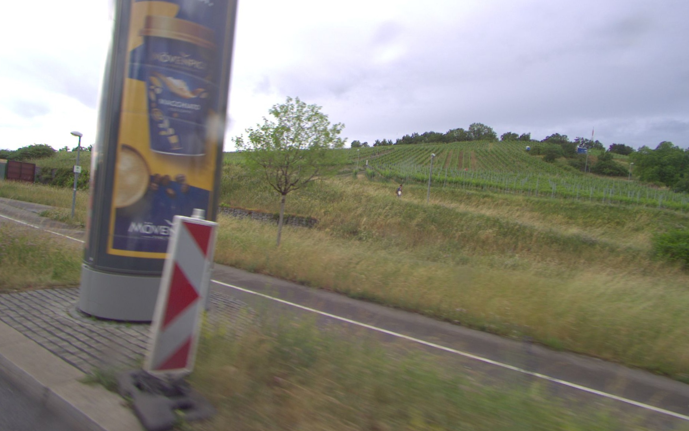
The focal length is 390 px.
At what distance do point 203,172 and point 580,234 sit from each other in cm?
2375

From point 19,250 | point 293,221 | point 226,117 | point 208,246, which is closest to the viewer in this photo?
point 208,246

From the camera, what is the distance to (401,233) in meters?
22.4

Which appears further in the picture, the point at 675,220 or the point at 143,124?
the point at 675,220

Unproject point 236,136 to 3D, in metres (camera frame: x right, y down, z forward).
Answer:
(-3.55, -2.49, 12.68)

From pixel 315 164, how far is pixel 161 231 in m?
10.1

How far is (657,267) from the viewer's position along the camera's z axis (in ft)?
63.6

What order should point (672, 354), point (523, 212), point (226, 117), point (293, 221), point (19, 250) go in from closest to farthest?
point (226, 117) → point (19, 250) → point (672, 354) → point (293, 221) → point (523, 212)

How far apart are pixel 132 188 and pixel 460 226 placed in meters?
21.3

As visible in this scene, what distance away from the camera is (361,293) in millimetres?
9189

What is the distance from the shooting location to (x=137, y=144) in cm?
405

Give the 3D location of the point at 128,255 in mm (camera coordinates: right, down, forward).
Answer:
(-2280, 401, 4038)

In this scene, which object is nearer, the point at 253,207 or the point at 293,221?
the point at 293,221

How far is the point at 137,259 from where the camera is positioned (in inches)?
159

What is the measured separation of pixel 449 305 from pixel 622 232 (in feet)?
81.9

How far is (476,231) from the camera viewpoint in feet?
74.8

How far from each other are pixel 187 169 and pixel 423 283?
6.83m

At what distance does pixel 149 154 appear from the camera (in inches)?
161

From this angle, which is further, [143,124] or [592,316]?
[592,316]

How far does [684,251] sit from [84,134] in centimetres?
2927

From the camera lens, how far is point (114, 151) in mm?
4034

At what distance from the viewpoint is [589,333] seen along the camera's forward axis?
7.29m

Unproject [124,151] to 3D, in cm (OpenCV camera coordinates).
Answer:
(-231, -64, 403)
